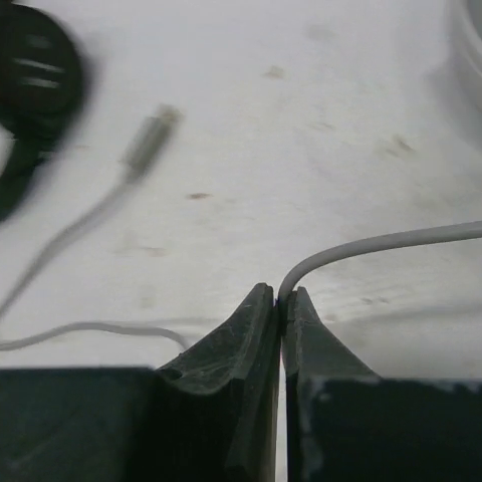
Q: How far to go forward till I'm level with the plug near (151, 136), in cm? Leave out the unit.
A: 14.7
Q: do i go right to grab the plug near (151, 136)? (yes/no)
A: no
